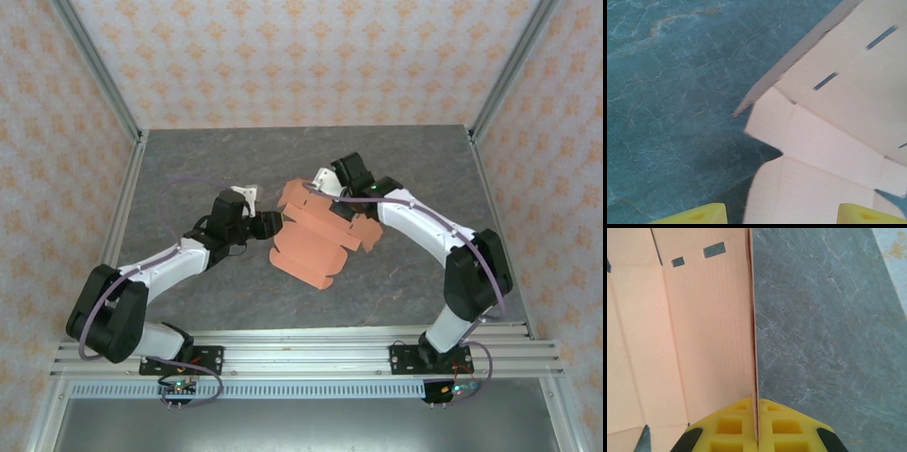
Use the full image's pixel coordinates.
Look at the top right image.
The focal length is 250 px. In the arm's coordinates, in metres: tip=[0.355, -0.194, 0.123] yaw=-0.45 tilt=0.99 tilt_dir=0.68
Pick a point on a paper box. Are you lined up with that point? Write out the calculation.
Paper box: at (851, 116)
Spot straight below the gripper: (701, 222)
Gap right in the image ≈ 0.104 m
Gap up in the image ≈ 0.084 m
Image right, in the arm's axes = (cos(yaw), sin(yaw)) = (cos(-0.45), sin(-0.45)) = (0.900, -0.435)
Image up, in the arm's axes = (-sin(yaw), cos(yaw)) = (0.435, 0.900)
Move = gap right × image right + gap up × image up = 0.104 × (0.900, -0.435) + 0.084 × (0.435, 0.900) = (0.130, 0.030) m
Goal = tip + move = (0.355, -0.194) + (0.130, 0.030) = (0.485, -0.164) m
Distance to move = √(0.130² + 0.030²) = 0.133 m
Lined up (within 0.02 m)? 0.133 ≥ 0.02, so no
